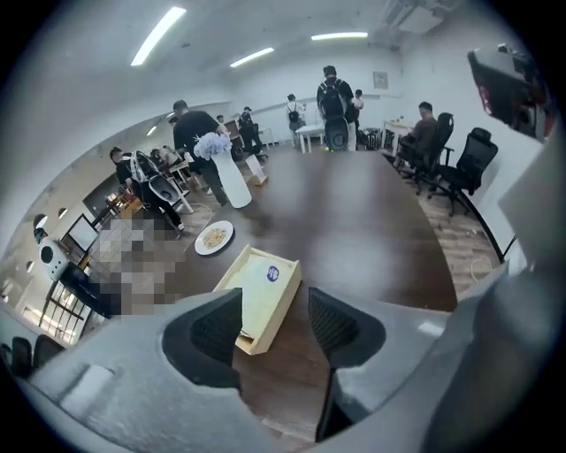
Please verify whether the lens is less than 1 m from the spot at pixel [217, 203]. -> no
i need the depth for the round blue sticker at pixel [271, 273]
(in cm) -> 22.7 cm
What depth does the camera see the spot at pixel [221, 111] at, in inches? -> 156.2 in
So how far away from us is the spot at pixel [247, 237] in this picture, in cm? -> 42.5 cm
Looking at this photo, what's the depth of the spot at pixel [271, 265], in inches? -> 9.5 in
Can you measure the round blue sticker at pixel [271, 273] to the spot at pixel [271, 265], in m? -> 0.018 m
